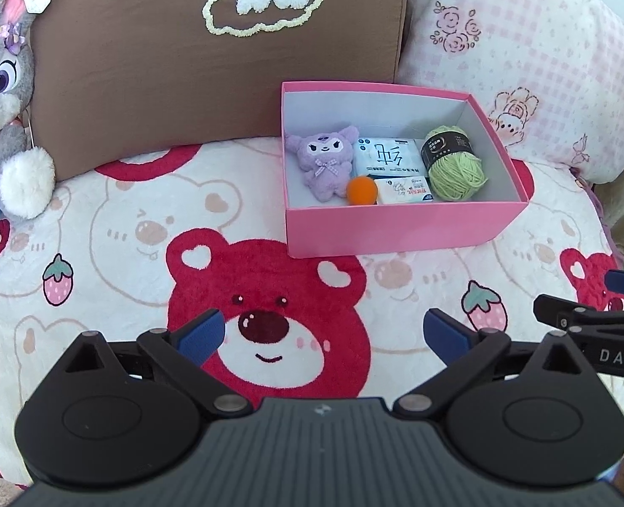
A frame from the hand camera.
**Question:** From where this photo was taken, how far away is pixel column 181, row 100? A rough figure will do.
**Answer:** 37 cm.

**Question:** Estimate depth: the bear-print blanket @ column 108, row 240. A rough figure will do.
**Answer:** 37 cm.

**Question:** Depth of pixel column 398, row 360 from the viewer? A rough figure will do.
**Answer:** 33 cm.

